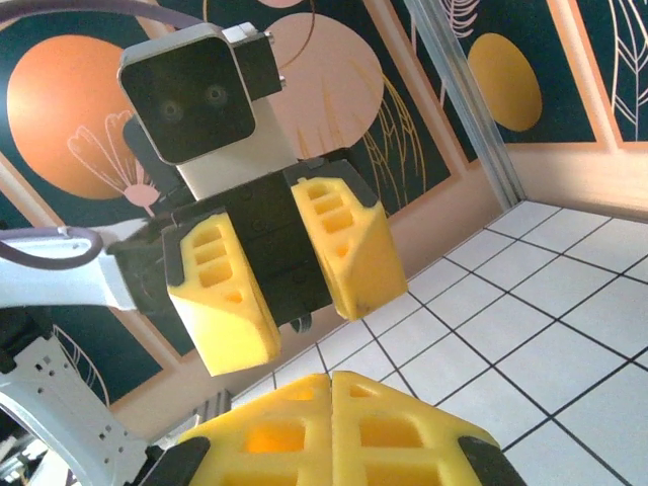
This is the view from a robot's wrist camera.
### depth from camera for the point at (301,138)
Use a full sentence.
From the lens, the point at (301,138) is about 74.5 cm away.

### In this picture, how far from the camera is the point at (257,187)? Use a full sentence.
The camera sees the point at (257,187) at a depth of 17.5 cm.

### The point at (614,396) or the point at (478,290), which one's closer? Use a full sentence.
Of the point at (478,290) and the point at (614,396), nearest the camera position is the point at (614,396).

